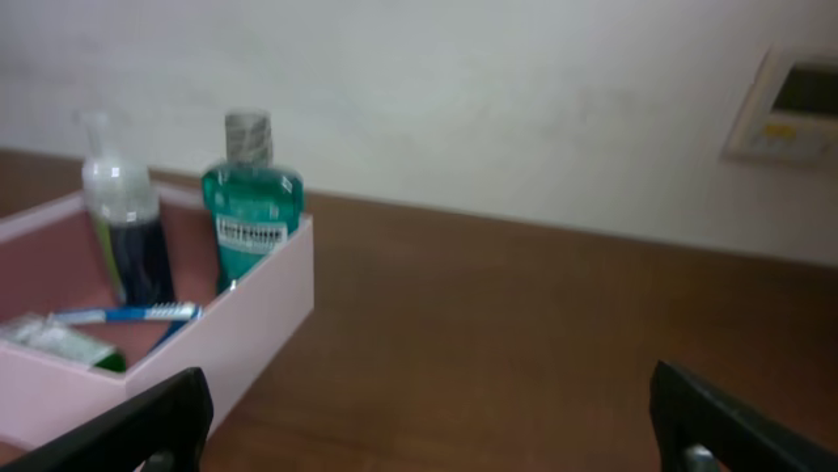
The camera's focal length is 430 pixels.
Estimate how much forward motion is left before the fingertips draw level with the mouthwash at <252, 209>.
Something like 23 centimeters.
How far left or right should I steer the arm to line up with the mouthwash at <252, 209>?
About 12 centimeters left.
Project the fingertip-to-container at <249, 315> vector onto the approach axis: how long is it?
Estimated 17 centimeters.
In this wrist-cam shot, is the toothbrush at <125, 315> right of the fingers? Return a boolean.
False
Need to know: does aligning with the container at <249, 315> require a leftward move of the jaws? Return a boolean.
True
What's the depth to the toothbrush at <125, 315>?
34 centimeters, roughly.
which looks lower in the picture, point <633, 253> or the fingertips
The fingertips are lower in the picture.
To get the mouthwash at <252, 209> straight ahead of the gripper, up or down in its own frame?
Move the gripper down.
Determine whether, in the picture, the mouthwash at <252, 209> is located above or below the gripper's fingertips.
The mouthwash at <252, 209> appears above the gripper's fingertips in the picture.
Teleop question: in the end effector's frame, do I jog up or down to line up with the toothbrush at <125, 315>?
The gripper should go down.
